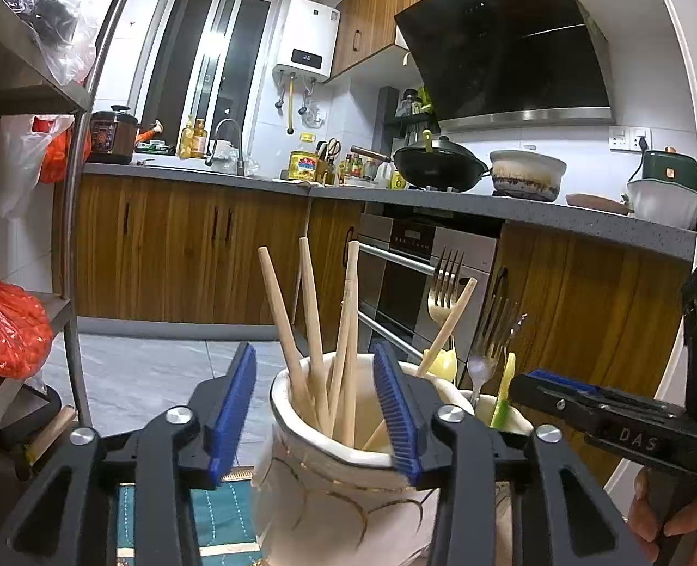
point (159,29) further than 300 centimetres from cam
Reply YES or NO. NO
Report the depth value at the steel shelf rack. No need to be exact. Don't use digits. Fifty-one centimetres
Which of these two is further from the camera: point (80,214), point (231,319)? Point (231,319)
